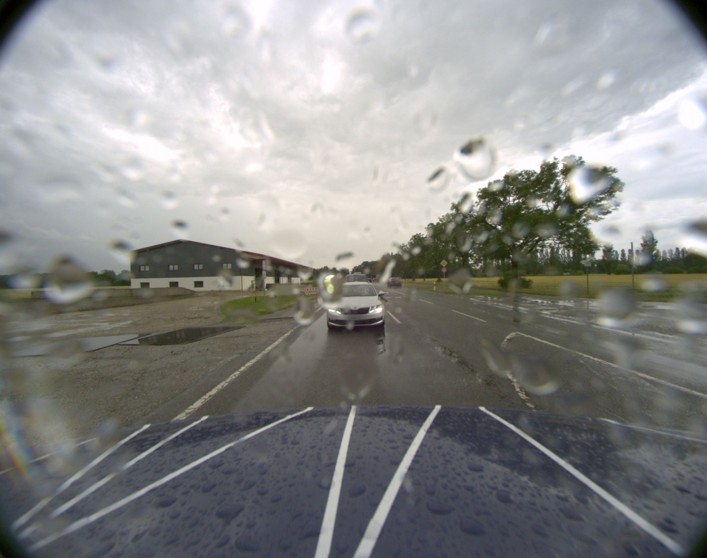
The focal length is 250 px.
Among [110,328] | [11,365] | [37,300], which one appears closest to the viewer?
[11,365]

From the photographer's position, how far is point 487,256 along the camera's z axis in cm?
3267

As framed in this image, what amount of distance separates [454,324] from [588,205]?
935 inches

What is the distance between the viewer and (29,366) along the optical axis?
272 inches

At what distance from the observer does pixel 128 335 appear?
1047 cm

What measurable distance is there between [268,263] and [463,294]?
179 ft

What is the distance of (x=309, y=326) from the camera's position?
891 centimetres

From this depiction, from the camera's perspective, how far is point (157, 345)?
7.72m

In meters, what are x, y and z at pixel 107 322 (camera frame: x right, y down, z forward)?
(-14.70, 2.41, 14.74)

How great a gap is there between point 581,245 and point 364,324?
23.0m

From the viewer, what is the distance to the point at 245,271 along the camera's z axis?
5171 cm

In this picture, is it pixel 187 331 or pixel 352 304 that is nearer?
pixel 352 304

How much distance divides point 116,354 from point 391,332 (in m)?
8.14

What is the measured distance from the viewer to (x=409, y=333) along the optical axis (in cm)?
730

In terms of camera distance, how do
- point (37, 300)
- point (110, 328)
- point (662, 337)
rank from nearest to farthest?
point (662, 337) → point (110, 328) → point (37, 300)

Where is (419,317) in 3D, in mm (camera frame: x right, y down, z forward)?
(2618, 1425, 10080)

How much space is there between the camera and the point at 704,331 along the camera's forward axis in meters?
7.24

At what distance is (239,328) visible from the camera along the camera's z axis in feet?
31.6

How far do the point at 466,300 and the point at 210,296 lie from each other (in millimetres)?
32875

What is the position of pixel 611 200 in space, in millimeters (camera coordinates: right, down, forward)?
(23688, -7547, 22925)

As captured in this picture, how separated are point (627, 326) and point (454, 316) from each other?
17.2 feet

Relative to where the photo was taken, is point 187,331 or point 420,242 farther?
point 420,242
